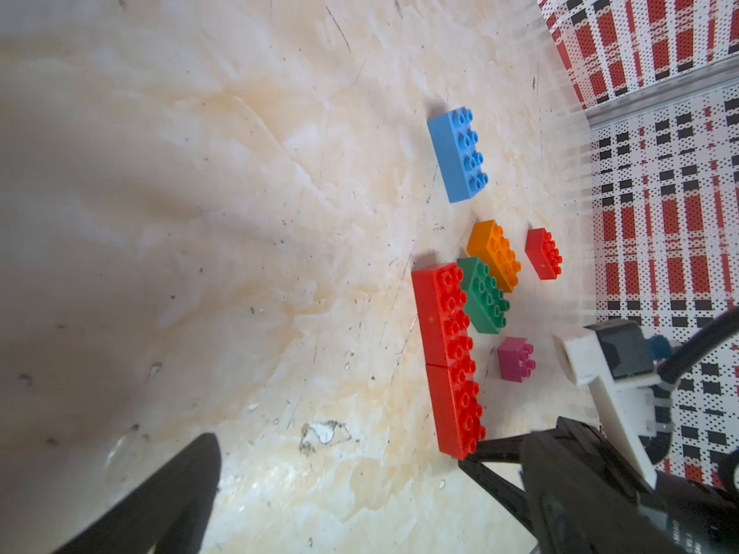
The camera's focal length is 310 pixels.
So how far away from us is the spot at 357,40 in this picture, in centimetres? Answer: The camera is 19.2 cm from the spot at 357,40.
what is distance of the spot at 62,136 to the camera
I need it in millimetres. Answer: It's 97 mm away.
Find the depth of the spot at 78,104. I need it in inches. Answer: It's roughly 3.9 in from the lens.
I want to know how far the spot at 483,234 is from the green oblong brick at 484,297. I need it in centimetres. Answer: 5.7 cm
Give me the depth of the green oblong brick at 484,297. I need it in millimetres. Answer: Roughly 251 mm.
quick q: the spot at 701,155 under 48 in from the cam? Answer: Yes
